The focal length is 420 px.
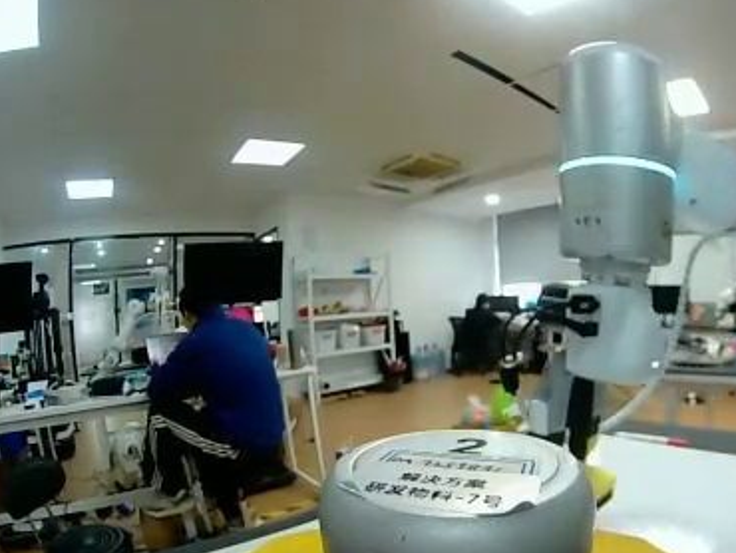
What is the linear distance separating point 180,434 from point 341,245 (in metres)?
4.11

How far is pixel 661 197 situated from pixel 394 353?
5.21 meters

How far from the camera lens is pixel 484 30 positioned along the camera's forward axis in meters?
2.17

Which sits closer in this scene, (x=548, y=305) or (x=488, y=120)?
(x=548, y=305)

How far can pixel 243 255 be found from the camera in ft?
7.99

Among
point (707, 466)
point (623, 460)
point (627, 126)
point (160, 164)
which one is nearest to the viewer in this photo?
point (627, 126)

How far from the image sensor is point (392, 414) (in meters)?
3.86

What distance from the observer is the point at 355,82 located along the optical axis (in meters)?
2.83

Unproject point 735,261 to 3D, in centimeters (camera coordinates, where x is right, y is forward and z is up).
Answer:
(405.6, 344.6, 37.8)

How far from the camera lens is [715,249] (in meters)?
3.67

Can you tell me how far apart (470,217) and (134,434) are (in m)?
5.28

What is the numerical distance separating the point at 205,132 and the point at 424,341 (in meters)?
3.92

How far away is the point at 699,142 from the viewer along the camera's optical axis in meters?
0.28

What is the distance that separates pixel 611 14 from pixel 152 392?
293.2 cm

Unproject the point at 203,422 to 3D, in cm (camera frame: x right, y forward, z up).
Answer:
(-68.1, 152.8, -54.0)

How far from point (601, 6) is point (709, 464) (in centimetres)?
235.2

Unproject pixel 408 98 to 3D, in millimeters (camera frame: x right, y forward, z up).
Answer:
(247, 3062, 1386)

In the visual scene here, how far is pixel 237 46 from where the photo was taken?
2.28 metres

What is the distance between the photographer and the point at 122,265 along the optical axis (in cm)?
511.7

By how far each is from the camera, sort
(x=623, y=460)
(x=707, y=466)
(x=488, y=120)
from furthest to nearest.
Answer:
(x=488, y=120), (x=623, y=460), (x=707, y=466)

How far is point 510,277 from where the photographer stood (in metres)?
5.86

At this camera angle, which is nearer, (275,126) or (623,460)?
(623,460)

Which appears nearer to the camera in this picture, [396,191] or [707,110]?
[707,110]
